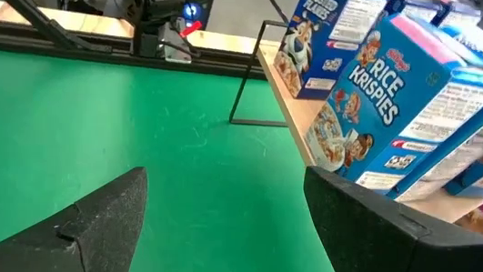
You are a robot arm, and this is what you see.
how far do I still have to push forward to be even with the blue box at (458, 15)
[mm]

roughly 202 millimetres

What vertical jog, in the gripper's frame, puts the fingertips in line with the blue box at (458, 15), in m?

up 0.062 metres

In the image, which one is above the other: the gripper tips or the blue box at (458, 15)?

the blue box at (458, 15)

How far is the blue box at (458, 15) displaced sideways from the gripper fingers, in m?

right 0.229 metres

